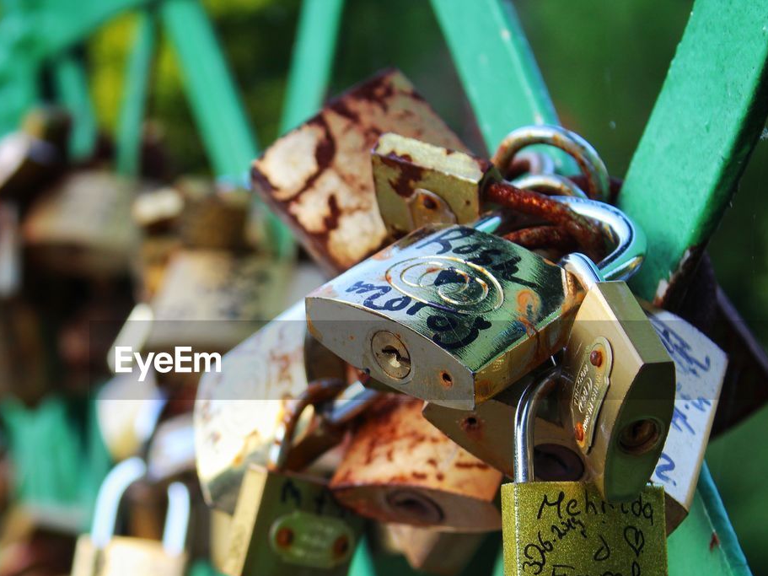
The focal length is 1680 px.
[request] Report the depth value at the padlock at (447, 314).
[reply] Depth: 14.0 in.
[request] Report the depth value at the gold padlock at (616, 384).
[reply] Depth: 13.5 in.
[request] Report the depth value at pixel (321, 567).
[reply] Depth: 17.3 in.
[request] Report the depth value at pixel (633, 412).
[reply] Depth: 13.5 in.
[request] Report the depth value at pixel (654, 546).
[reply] Depth: 14.2 in.
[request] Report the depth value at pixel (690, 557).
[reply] Depth: 17.3 in.
